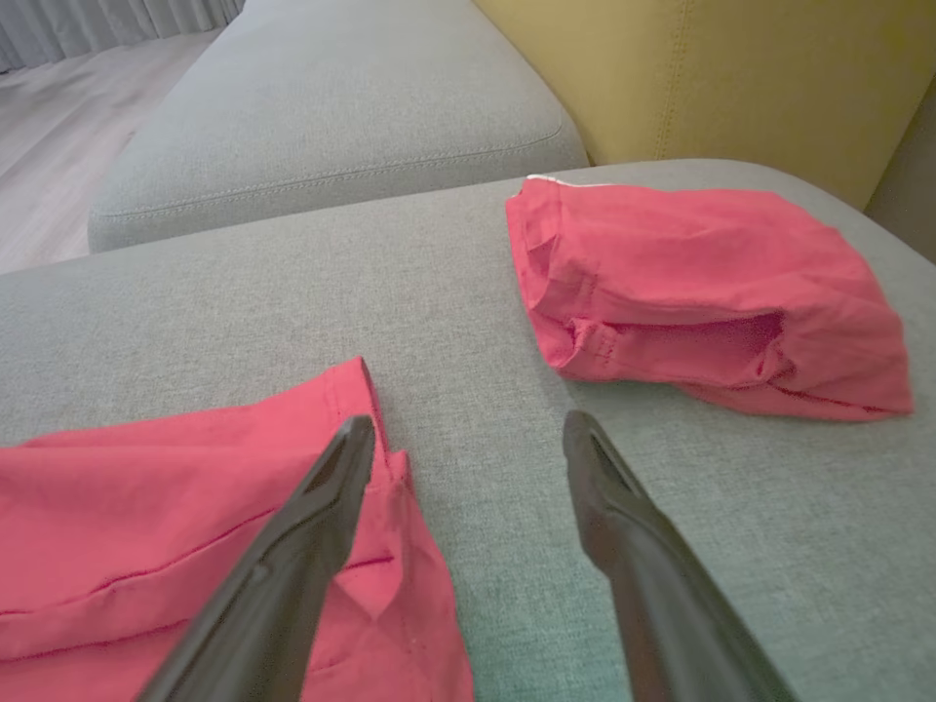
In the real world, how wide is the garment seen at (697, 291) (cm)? 13.3 cm
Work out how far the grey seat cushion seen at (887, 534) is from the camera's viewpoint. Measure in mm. 155 mm
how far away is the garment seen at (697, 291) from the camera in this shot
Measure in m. 0.172 m
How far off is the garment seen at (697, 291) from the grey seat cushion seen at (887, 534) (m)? 0.103 m
